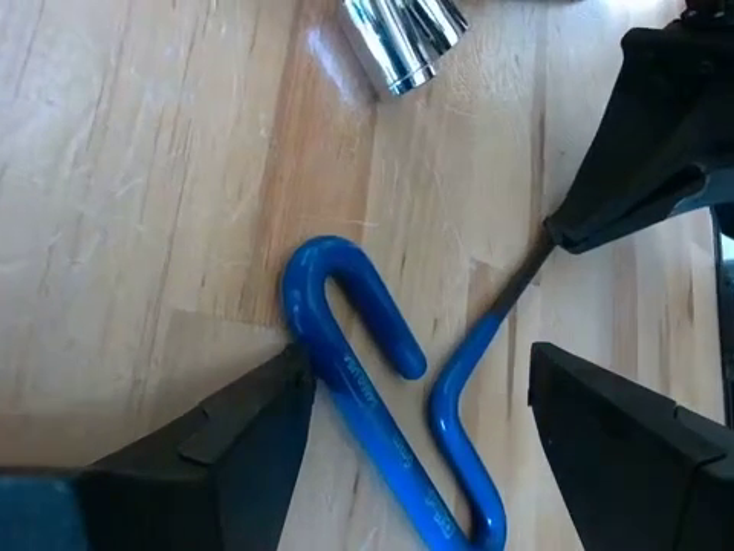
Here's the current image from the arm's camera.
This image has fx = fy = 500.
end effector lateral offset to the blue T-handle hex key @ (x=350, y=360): Left 0.02 m
